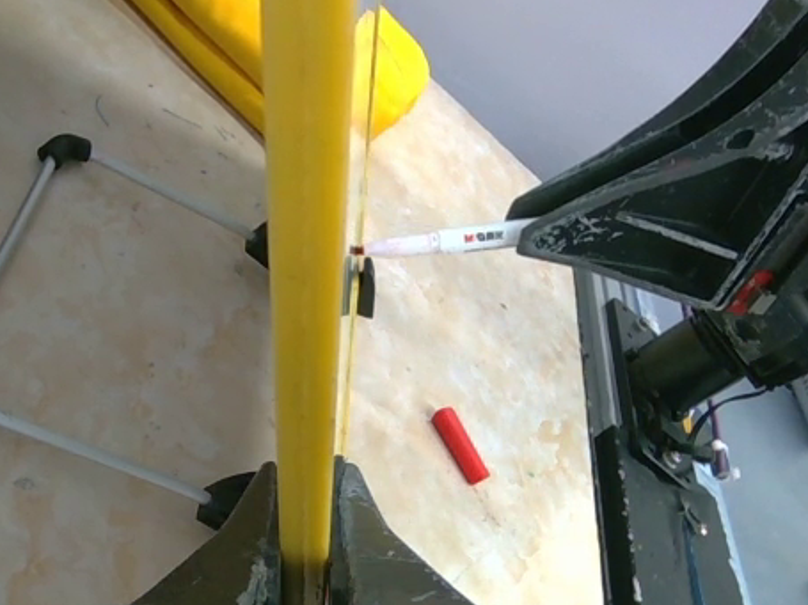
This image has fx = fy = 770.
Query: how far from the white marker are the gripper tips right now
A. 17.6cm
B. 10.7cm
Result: A
